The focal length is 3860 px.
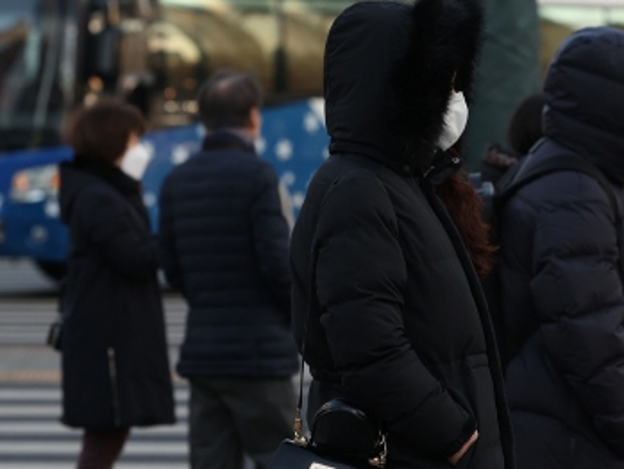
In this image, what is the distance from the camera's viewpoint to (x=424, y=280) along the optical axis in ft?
23.0

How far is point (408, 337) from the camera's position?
701 centimetres

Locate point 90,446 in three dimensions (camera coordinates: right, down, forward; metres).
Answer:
(-0.76, 0.73, 13.26)

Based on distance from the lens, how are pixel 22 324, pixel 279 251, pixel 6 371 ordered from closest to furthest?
pixel 279 251 → pixel 6 371 → pixel 22 324

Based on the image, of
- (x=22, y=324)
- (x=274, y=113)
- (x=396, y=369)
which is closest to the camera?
(x=396, y=369)

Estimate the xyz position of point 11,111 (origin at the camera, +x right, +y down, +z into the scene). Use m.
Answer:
(-2.85, -1.16, 36.64)

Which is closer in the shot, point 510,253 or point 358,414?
point 358,414

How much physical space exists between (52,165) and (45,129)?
13.5 inches

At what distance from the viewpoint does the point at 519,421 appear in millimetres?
9252

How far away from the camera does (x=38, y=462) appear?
1887cm

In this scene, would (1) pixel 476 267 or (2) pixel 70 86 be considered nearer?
(1) pixel 476 267

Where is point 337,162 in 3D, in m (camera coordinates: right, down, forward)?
(0.05, -0.13, 7.13)

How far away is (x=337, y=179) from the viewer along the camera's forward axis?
703 centimetres

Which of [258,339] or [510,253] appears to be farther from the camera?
[258,339]

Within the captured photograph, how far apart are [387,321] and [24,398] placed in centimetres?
1681

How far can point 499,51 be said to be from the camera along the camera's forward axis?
15.2 m

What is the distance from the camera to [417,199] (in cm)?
712

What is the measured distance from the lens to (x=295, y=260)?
7.25 metres

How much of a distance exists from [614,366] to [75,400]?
4484mm

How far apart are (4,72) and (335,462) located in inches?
1188

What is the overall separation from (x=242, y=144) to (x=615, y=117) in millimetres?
3471

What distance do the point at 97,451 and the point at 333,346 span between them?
21.1 feet

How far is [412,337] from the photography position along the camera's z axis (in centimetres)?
701
